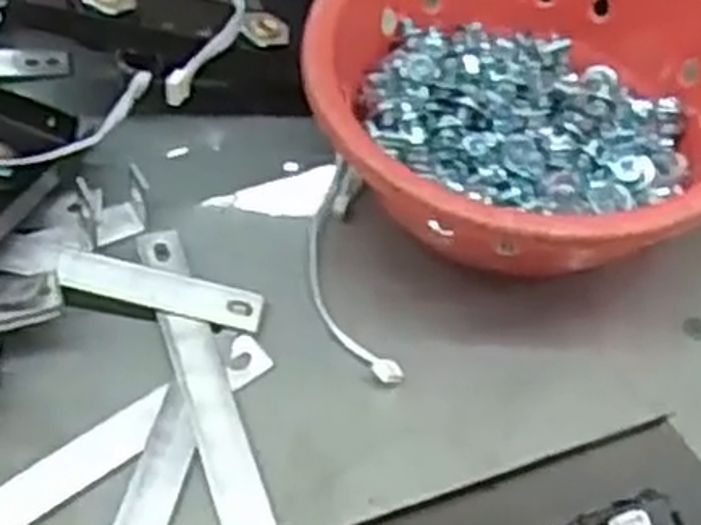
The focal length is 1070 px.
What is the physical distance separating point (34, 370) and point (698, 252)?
27.5 cm

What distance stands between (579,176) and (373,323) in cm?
10.3

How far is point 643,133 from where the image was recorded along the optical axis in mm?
451

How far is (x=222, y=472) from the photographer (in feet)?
1.232

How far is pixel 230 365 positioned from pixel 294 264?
55 mm

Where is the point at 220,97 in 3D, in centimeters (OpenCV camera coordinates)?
(-6.2, -7.8, 50.3)

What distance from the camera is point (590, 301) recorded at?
1.443 feet

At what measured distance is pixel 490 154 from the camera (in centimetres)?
44.7

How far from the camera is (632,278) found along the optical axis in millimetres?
445

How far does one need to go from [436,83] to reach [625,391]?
5.91 inches

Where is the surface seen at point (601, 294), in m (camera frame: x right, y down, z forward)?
(0.103, 0.013, 0.442)

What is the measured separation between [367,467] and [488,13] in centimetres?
22.1

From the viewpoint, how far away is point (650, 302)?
17.24 inches

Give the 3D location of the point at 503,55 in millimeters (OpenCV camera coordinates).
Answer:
(67, -91, 472)

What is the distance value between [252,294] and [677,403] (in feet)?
0.554

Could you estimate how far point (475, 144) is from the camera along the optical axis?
0.448 metres

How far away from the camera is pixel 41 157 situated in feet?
1.400

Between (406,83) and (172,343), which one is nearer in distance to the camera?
(172,343)

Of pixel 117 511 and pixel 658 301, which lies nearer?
pixel 117 511

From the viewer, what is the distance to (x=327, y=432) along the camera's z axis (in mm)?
391

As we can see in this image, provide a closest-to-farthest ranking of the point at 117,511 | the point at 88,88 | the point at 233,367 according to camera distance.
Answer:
the point at 117,511, the point at 233,367, the point at 88,88

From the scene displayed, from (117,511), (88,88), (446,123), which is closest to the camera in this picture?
(117,511)
